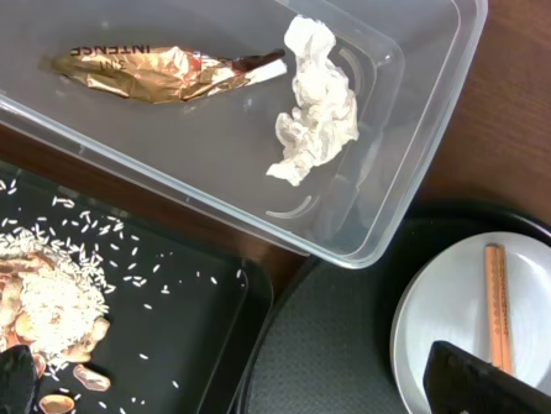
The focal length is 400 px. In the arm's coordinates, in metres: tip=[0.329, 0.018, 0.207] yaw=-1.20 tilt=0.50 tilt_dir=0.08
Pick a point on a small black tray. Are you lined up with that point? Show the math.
Small black tray: at (193, 334)
Spot straight below the gripper: (189, 271)
Error right in the image ≈ 0.005 m
Error up in the image ≈ -0.049 m
Image right, in the arm's axes = (cos(yaw), sin(yaw)) = (cos(-1.20), sin(-1.20)) = (0.362, -0.932)
Image up, in the arm's axes = (-sin(yaw), cos(yaw)) = (0.932, 0.362)
Move = error right * image right + error up * image up = 0.005 * (0.362, -0.932) + (-0.049) * (0.932, 0.362) = (-0.044, -0.022) m
Target = tip + move = (0.329, 0.018) + (-0.044, -0.022) = (0.285, -0.004) m
Length of the move = sqrt((-0.044)^2 + (-0.022)^2) = 0.049 m
Lined up (within 0.02 m)? 0.049 >= 0.02, so no
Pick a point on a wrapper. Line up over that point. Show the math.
Wrapper: at (157, 74)
Spot straight below the gripper: (189, 271)
Error right in the image ≈ -0.025 m
Error up in the image ≈ 0.140 m
Image right, in the arm's axes = (cos(yaw), sin(yaw)) = (cos(-1.20), sin(-1.20)) = (0.362, -0.932)
Image up, in the arm's axes = (-sin(yaw), cos(yaw)) = (0.932, 0.362)
Move = error right * image right + error up * image up = -0.025 * (0.362, -0.932) + 0.140 * (0.932, 0.362) = (0.121, 0.074) m
Target = tip + move = (0.329, 0.018) + (0.121, 0.074) = (0.450, 0.092) m
Length of the move = sqrt(0.121^2 + 0.074^2) = 0.142 m
Already lined up (within 0.02 m)? 0.142 >= 0.02, so no
